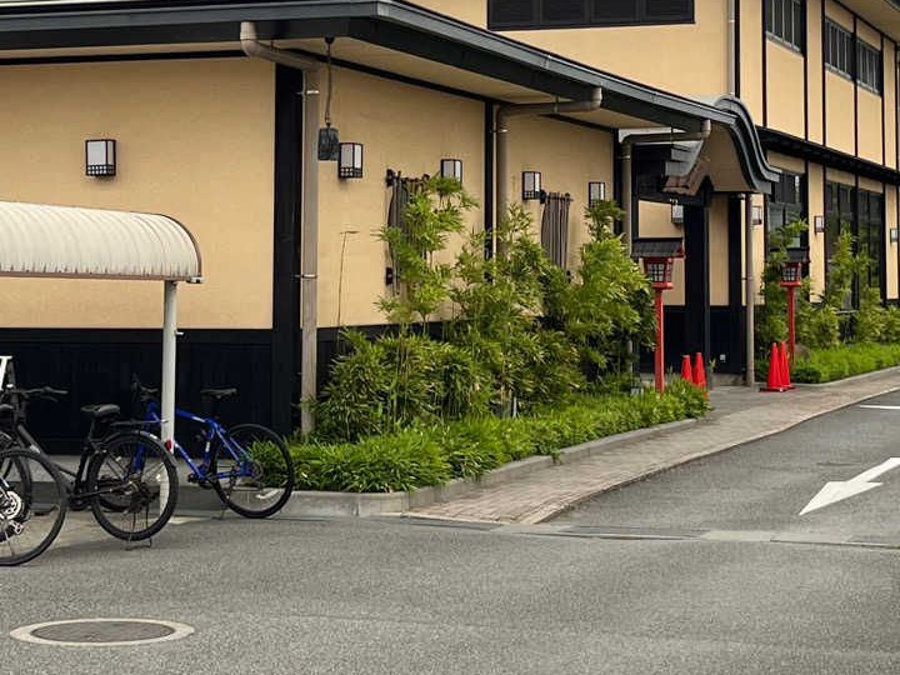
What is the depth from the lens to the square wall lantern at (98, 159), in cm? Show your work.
Opposite edges: (100, 137), (100, 180)
True size parallel to the image plane ≈ 35.9 cm
Size in pixels = 180 - 137 = 43 px
Focal length ≈ 1790 px
Depth = focal length · true size / size in pixels = 1790 · 35.9 / 43 = 1494.4 cm
